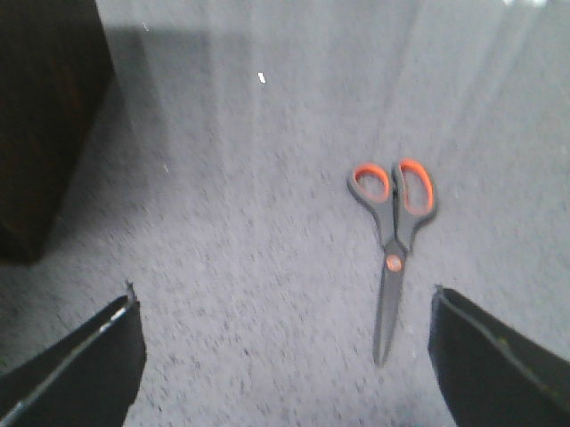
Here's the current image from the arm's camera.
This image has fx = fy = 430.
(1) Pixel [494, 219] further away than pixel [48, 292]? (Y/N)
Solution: Y
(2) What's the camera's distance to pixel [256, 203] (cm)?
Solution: 37.7 centimeters
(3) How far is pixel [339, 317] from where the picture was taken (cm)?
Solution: 31.5 centimeters
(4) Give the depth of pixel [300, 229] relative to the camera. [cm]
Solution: 36.2 centimeters
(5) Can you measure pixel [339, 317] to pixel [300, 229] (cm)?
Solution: 8.1 centimeters
